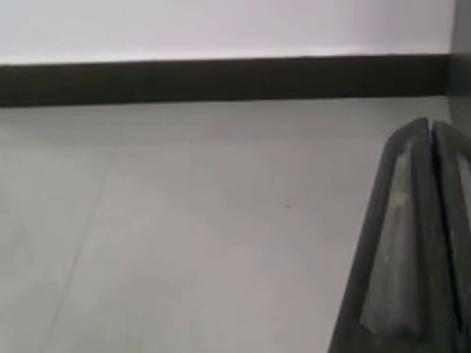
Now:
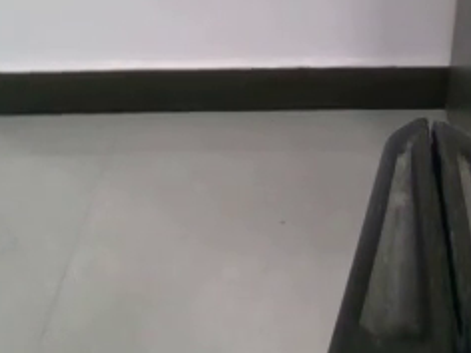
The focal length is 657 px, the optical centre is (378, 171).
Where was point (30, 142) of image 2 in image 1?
[41, 134]
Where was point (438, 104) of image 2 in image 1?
[438, 91]
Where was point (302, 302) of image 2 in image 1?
[308, 284]
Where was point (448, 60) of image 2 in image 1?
[447, 48]
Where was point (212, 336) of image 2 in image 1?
[221, 318]
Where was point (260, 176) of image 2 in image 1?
[265, 164]
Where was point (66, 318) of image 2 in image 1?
[80, 302]
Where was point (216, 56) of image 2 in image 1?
[221, 48]
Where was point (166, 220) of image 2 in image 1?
[175, 208]
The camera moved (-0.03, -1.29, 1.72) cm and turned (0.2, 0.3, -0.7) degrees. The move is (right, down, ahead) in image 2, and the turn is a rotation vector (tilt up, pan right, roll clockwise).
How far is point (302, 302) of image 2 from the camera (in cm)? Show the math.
Match in image 1: (308, 284)
Lens distortion: small
With the camera's turn undone = (308, 284) rotated by (-0.2, -0.3, 0.7) degrees = (303, 286)
Parallax in y = 286 - 302 = -16 px
Pixels from centre = 286 - 171 = 115 px
Depth = (focal length * move down - pixels from centre * move ahead) / parallax = (657 * (-1.29) - 115 * 1.72) / (-16) = (-847.53 - 197.8) / (-16) = -1045.33 / (-16) = 65.3 cm
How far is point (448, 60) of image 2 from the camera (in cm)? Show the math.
Match in image 1: (447, 48)
Lens distortion: small
With the camera's turn undone = (447, 48) rotated by (-0.2, -0.3, 0.7) degrees = (445, 51)
Parallax in y = 51 - 60 = -9 px, too small to triangulate
Estimated depth: about 84.7 cm
